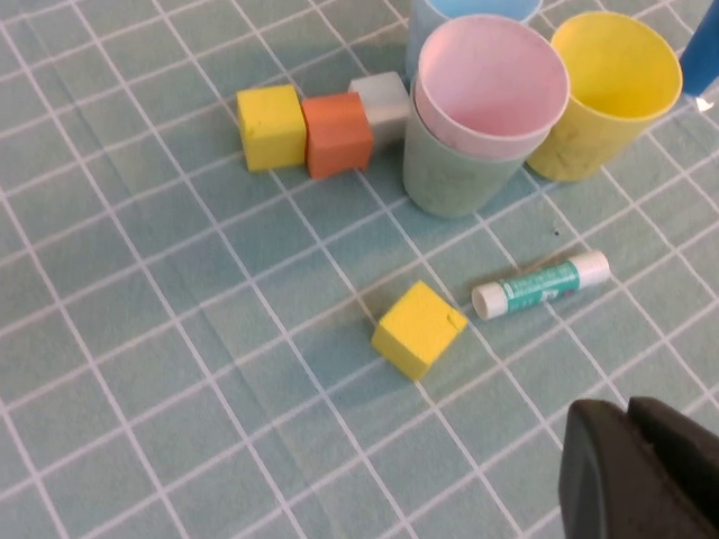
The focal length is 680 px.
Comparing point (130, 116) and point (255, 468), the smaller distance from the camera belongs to point (255, 468).
